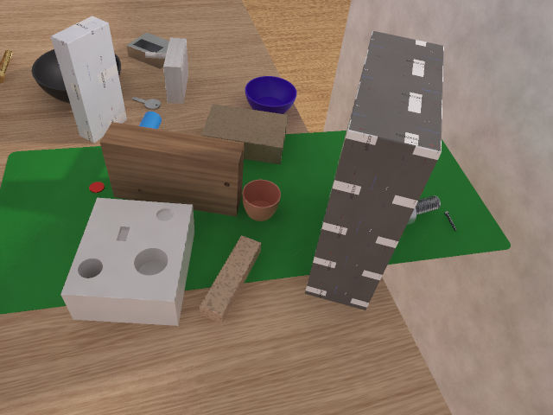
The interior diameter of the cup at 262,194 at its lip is 1.8 in.
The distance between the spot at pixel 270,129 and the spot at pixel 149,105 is 8.3 in.
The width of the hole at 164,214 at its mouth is 0.8 in.
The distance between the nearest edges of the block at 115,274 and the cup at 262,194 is 2.6 in.
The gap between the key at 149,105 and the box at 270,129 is 3.6 in.
